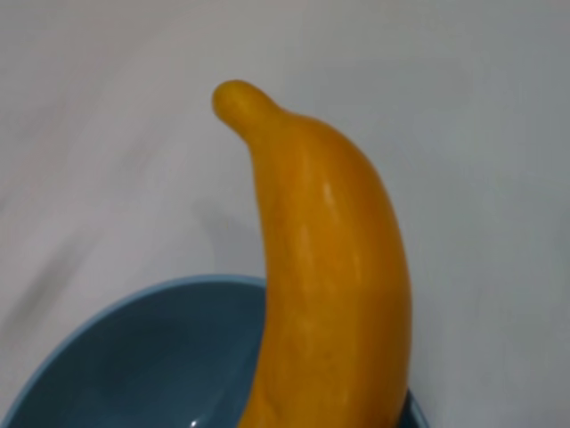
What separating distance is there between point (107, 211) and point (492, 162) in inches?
8.49

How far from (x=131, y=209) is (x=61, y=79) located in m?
0.14

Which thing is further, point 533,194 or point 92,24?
point 92,24

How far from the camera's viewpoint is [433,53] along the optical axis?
1.039ft

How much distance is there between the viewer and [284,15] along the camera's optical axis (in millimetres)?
369

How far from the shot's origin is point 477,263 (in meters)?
0.25

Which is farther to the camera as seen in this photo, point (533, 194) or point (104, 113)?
point (104, 113)

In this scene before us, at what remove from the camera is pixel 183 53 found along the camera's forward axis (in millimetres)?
375

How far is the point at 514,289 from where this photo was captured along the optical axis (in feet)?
0.78

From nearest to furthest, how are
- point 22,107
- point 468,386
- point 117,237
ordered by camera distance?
1. point 468,386
2. point 117,237
3. point 22,107

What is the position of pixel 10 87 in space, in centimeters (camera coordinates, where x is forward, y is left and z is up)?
(40.5, 20.9, 9.5)

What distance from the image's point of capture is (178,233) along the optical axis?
299 millimetres

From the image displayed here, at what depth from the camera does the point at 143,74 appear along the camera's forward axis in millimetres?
374

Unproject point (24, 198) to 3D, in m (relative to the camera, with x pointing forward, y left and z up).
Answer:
(0.343, 0.168, 0.011)

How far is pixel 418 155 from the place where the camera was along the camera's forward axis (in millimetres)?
283

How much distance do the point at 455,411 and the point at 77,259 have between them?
0.703ft

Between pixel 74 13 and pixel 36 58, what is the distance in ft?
0.16
